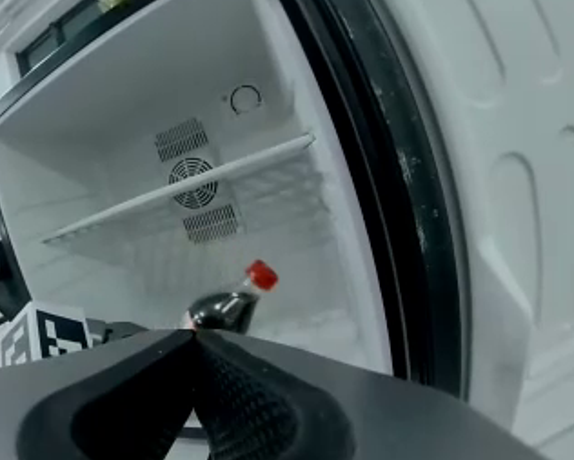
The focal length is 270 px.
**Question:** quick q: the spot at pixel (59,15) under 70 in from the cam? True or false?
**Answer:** False.

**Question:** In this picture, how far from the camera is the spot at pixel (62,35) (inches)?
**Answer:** Approx. 99 in.

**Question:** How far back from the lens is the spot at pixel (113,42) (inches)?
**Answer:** Approx. 7 in.

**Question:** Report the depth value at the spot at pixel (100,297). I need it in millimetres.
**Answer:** Approx. 362 mm.

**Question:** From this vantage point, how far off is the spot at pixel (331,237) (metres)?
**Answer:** Approx. 0.43 m.

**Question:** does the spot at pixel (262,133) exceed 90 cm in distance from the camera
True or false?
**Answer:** False.

